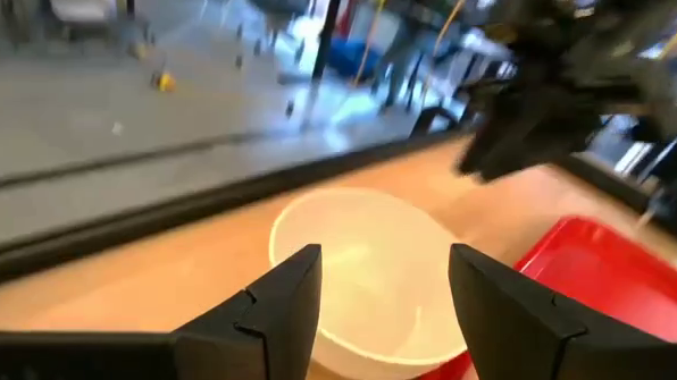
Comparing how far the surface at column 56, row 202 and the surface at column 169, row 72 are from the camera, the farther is the surface at column 169, row 72.
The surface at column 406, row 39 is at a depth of 8.5 feet.
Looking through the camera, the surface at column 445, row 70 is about 10.6 feet away.
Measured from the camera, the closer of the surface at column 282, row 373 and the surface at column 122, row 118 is the surface at column 282, row 373.
